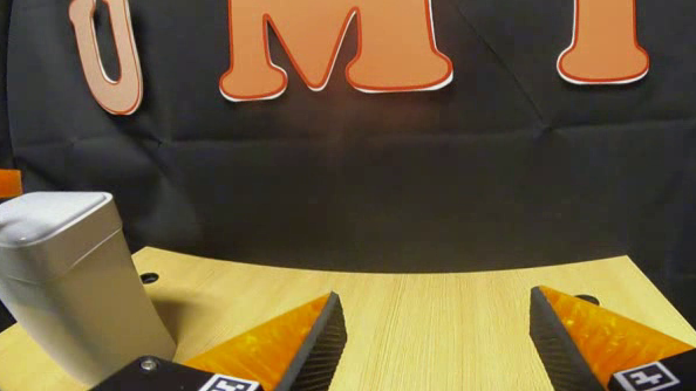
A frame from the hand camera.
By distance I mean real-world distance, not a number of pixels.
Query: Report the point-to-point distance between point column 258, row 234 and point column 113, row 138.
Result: About 38.7 centimeters
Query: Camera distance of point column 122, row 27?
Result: About 53.9 centimeters
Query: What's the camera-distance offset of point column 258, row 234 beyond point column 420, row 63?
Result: About 23.0 centimeters
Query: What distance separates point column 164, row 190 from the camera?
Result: About 70.0 centimeters
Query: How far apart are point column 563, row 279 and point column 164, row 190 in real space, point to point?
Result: About 76.4 centimeters
